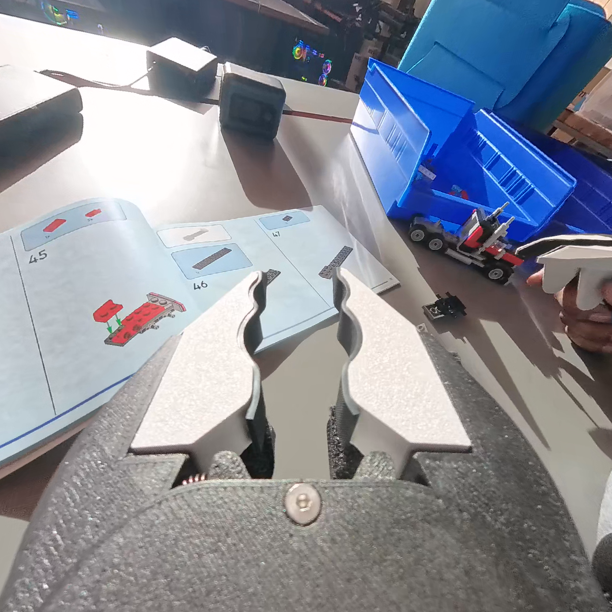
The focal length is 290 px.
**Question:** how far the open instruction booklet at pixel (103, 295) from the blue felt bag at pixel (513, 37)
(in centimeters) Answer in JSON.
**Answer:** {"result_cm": 77.5}

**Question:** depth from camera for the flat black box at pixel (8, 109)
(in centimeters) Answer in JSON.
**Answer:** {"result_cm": 22.2}

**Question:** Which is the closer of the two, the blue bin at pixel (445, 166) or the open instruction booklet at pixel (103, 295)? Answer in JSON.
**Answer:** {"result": "open instruction booklet"}

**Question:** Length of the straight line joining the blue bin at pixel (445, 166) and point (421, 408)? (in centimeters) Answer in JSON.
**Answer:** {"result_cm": 60.8}

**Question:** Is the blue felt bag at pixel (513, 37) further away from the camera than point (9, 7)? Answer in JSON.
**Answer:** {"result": false}

